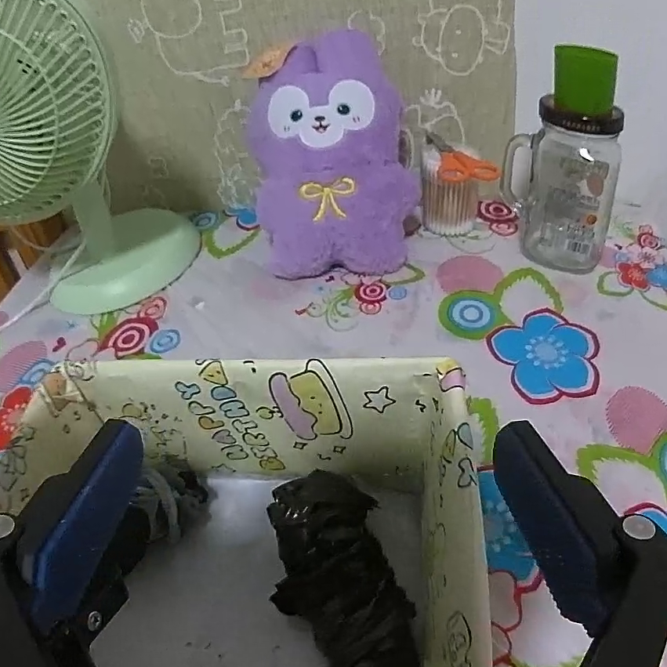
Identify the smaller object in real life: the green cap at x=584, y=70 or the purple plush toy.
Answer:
the green cap
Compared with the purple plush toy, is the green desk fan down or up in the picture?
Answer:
up
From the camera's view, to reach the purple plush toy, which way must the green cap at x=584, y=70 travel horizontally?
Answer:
left
